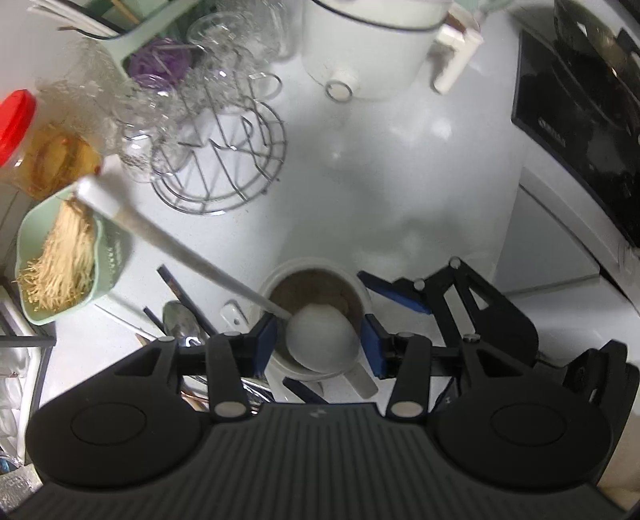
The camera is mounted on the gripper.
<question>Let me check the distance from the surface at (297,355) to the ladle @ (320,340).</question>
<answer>approx 0.6 inches</answer>
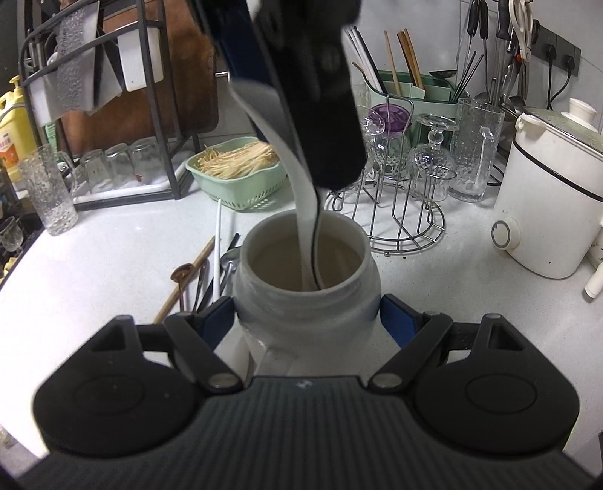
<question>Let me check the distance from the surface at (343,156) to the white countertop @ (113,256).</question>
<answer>approx 14.8 inches</answer>
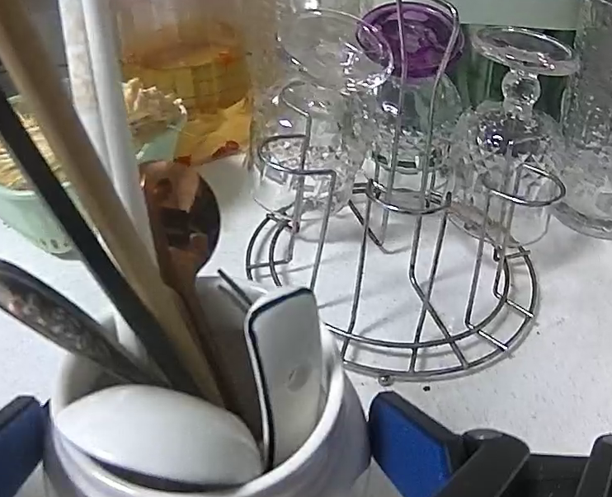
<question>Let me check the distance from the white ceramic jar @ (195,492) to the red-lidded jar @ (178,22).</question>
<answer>approx 14.1 inches</answer>
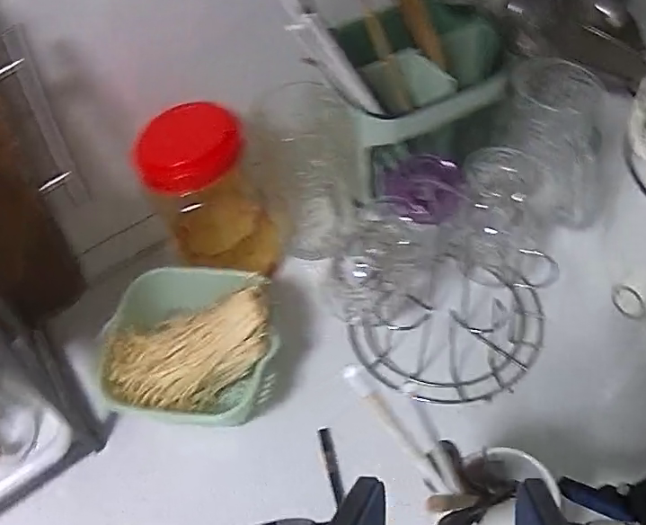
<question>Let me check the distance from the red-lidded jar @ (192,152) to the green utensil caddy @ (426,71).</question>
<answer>approx 8.5 inches</answer>
